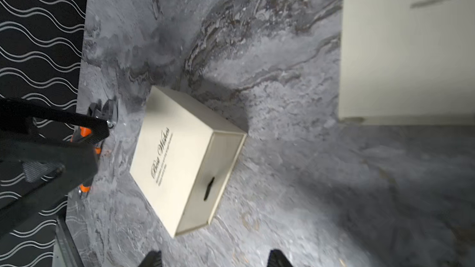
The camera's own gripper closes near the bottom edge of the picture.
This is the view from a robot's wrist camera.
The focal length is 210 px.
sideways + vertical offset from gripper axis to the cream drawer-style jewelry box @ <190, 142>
Left by 1.7 centimeters / up by 2.6 centimeters

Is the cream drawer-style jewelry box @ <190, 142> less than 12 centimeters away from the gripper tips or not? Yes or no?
Yes

